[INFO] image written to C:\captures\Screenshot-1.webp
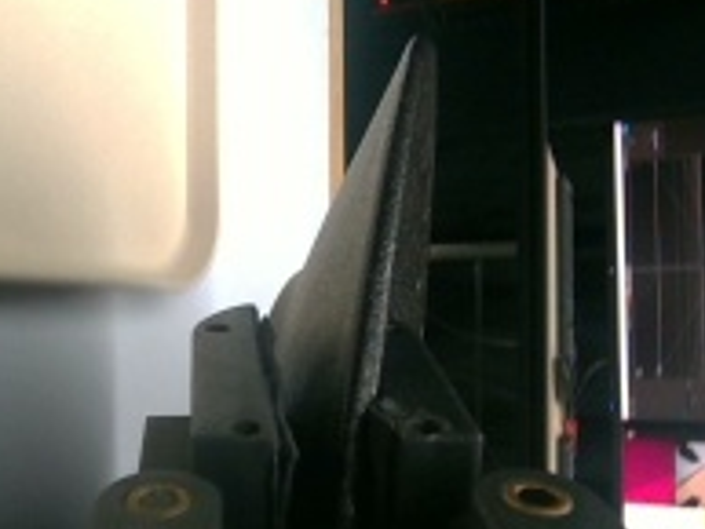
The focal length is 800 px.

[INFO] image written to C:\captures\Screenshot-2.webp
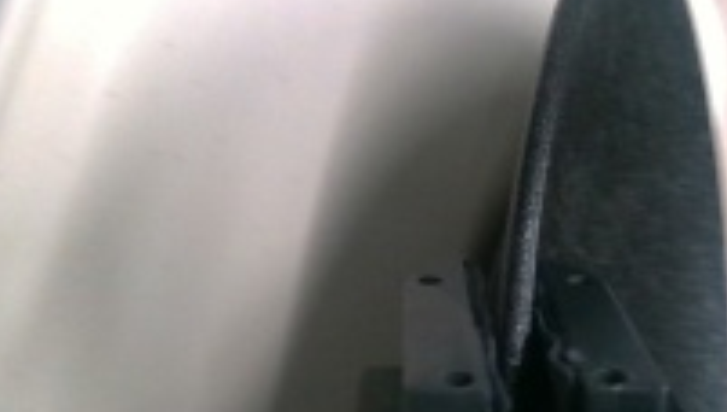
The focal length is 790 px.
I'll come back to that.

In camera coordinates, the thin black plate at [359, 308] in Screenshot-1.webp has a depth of 9.4 cm.
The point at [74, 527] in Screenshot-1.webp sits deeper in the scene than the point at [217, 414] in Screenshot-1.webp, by 14.9 cm.
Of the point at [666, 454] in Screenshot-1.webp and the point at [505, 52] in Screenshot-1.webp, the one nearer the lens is the point at [666, 454] in Screenshot-1.webp.
